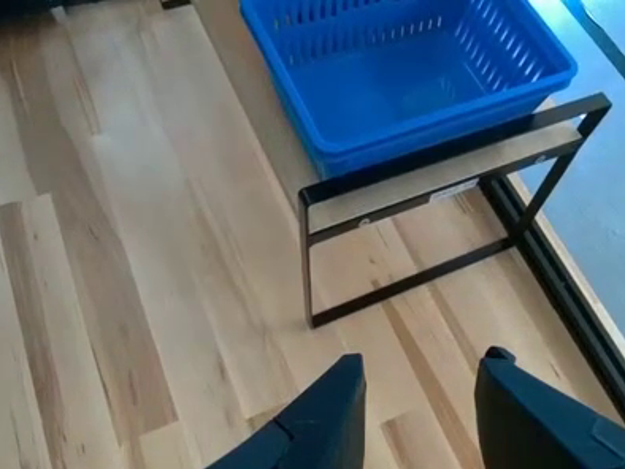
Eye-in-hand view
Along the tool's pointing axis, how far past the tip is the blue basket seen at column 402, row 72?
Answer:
0.274 m
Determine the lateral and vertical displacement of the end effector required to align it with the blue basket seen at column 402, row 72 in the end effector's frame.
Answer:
right: 0.004 m; up: 0.070 m
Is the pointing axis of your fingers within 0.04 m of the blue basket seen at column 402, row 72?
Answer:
nope
